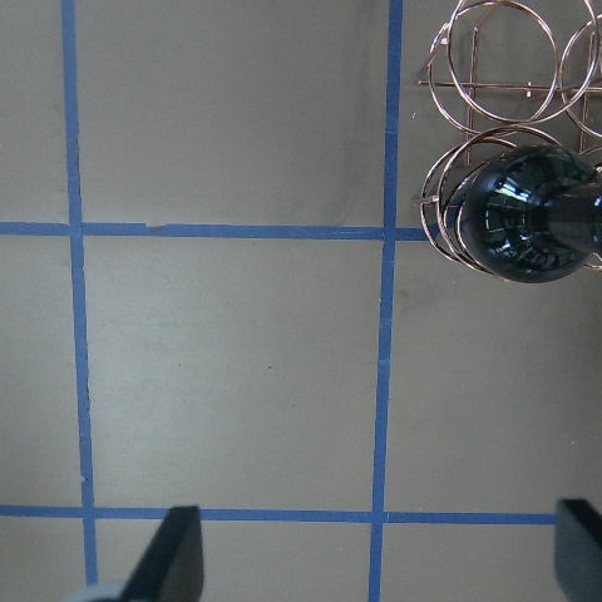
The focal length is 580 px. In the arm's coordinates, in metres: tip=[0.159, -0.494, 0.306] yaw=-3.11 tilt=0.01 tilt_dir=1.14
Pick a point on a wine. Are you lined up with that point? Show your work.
Wine: at (538, 210)
Spot straight below the gripper: (350, 333)
Gap right in the image ≈ 0.082 m
Gap up in the image ≈ 0.087 m
Image right, in the arm's axes = (cos(yaw), sin(yaw)) = (cos(-3.11), sin(-3.11)) = (-1.000, -0.032)
Image up, in the arm's axes = (-sin(yaw), cos(yaw)) = (0.032, -1.000)
Move = gap right · image right + gap up · image up = 0.082 · (-1.000, -0.032) + 0.087 · (0.032, -1.000) = (-0.079, -0.090) m
Goal = tip + move = (0.159, -0.494) + (-0.079, -0.090) = (0.080, -0.584) m
Length of the move = √((-0.079)² + (-0.090)²) = 0.120 m
Lined up (within 0.02 m)? 0.120 ≥ 0.02, so no
